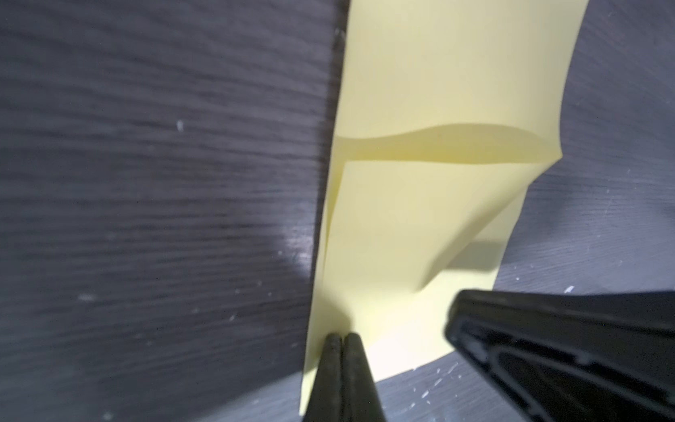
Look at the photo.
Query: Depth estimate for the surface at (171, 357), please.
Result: 0.072 meters
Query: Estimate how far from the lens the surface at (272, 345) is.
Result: 0.086 meters
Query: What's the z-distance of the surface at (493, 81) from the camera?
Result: 0.083 meters
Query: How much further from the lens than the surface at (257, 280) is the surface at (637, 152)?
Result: 0.085 meters
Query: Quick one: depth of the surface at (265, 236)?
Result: 0.071 meters
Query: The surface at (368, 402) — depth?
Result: 0.067 meters
